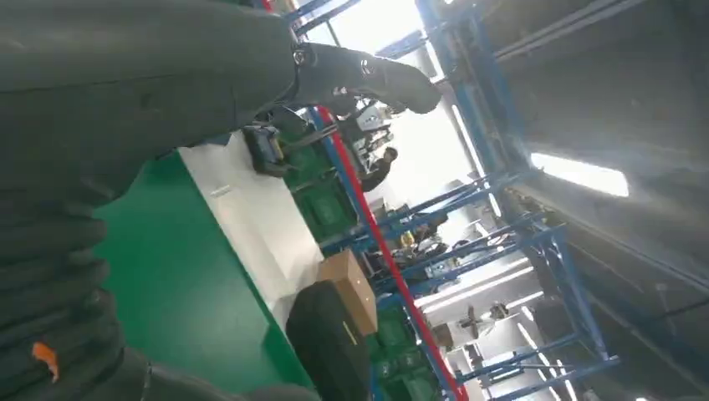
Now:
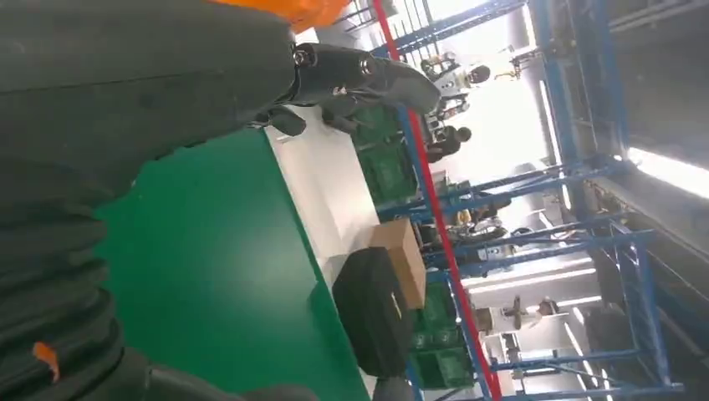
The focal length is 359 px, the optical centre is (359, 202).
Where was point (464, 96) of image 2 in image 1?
[387, 127]
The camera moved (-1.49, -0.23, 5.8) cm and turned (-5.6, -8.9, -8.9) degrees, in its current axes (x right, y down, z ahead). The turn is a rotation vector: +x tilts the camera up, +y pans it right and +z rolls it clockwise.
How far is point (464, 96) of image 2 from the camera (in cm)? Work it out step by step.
In image 1: (387, 127)
Lens distortion: small
Corrected for the turn = (387, 127) rotated by (5.6, 8.9, 8.9) degrees = (460, 97)
Shift in x = 460 - 464 = -4 px, too small to triangulate
Depth by eye ≈ 299.6 cm
